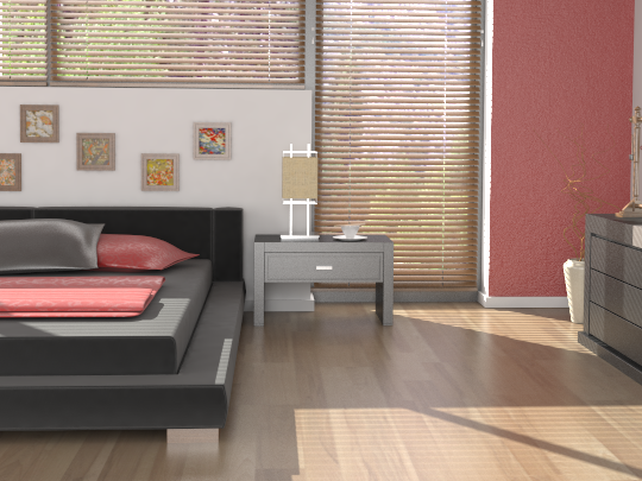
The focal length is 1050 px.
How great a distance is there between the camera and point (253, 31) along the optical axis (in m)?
5.86

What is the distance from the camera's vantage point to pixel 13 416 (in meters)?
3.27

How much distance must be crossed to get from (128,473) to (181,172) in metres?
2.82

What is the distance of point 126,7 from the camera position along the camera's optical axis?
19.2ft

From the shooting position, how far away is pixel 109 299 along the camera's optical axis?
3.85m

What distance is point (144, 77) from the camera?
5880 mm

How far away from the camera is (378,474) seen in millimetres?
3031

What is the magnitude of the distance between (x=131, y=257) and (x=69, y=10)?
66.3 inches

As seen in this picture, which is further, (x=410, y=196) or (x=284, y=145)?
(x=410, y=196)

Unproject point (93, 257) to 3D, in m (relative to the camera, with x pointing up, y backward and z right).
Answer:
(-0.08, -4.93, -1.05)

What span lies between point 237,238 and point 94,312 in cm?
183

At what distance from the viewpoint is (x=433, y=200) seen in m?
6.01

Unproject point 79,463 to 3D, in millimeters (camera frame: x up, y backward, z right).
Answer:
(-649, -3125, -703)

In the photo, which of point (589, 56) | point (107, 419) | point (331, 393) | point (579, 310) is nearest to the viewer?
point (107, 419)

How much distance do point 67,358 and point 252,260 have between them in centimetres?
237

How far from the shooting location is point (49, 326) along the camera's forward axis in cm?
360

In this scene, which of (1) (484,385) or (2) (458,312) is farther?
(2) (458,312)

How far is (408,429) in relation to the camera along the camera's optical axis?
3.49m

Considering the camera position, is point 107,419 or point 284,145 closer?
point 107,419

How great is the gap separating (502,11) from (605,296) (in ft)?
6.31

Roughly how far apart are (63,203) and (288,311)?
1332 millimetres

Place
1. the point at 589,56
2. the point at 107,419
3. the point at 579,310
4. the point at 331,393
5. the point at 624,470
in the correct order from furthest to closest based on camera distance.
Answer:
the point at 589,56
the point at 579,310
the point at 331,393
the point at 107,419
the point at 624,470

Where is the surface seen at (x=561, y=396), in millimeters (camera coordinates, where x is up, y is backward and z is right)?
(-577, -3928, 895)
